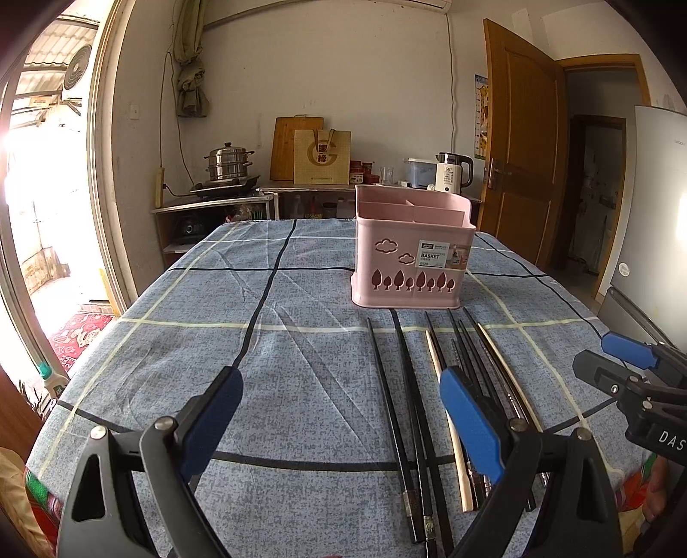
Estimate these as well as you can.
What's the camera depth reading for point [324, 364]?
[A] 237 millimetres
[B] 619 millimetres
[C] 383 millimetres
A
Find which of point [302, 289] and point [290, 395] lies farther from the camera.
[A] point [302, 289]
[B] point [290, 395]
A
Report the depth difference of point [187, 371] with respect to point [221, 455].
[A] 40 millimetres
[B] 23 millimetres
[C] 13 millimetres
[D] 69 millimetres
D
